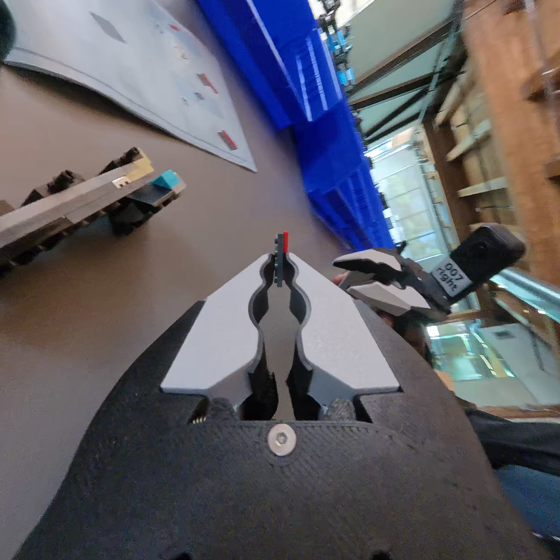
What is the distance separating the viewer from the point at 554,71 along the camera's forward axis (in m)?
2.752

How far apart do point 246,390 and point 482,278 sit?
27.9cm

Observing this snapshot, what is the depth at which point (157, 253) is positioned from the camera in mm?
129

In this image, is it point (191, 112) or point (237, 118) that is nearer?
point (191, 112)

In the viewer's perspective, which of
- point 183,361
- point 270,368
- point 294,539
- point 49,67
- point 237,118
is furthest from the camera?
point 237,118

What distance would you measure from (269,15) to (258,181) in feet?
1.441

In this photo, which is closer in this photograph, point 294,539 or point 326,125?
point 294,539

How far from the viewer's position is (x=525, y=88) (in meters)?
3.434

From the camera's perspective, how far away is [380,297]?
0.664 ft

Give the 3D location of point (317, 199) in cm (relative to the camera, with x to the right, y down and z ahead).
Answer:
(6.9, -14.7, 43.5)

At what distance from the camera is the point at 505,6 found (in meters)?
3.307

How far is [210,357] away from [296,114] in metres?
0.395

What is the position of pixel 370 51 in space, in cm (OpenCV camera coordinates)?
(154.9, -391.3, 405.0)

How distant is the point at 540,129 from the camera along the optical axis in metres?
3.545

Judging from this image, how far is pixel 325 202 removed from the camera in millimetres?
437

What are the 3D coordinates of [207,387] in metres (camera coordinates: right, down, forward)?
(-0.020, 0.029, 0.064)

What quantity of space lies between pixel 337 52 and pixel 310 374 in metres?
2.622

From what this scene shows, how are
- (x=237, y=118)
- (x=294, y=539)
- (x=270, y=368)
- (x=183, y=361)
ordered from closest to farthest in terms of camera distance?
(x=294, y=539), (x=183, y=361), (x=270, y=368), (x=237, y=118)

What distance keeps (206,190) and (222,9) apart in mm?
243

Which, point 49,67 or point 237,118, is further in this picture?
point 237,118

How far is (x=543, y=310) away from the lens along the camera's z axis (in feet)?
11.145

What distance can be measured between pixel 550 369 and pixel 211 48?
279.00 inches

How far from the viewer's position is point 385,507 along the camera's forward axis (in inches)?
1.64
